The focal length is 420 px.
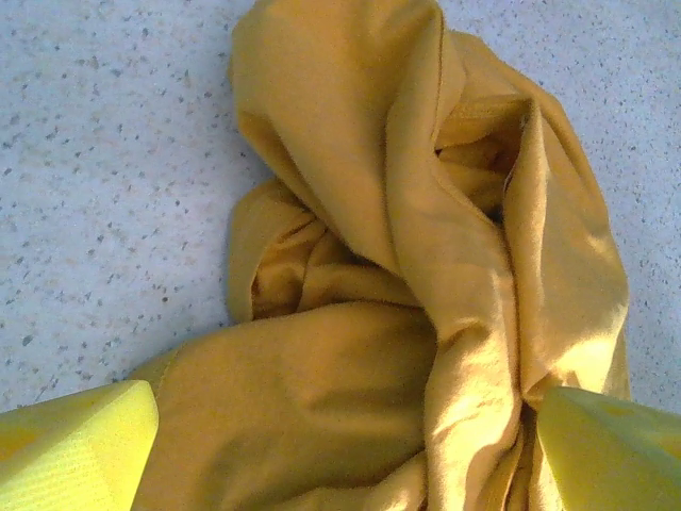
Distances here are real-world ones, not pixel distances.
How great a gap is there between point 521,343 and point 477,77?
0.120m

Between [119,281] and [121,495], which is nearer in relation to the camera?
[121,495]

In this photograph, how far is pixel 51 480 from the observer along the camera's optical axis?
0.208ft

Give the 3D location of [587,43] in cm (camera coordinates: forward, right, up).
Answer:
(33.3, 20.1, 17.2)

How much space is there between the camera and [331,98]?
0.535 ft

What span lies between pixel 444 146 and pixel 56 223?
0.573 feet

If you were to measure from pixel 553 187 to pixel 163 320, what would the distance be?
193 millimetres

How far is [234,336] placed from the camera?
16.8cm

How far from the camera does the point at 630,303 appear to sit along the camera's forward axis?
12.53 inches

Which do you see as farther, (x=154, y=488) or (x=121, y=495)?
(x=154, y=488)

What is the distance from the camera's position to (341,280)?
18.1cm

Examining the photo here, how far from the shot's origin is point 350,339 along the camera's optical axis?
16.7 centimetres

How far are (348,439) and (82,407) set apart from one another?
0.104 metres

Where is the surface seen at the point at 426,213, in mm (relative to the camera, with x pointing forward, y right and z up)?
(152, 31, 15)

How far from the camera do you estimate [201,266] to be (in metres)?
0.197

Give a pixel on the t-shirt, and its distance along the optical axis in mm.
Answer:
[404,266], 150 mm

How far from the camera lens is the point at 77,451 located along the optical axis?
0.226 ft

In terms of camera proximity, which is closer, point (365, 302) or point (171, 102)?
point (365, 302)
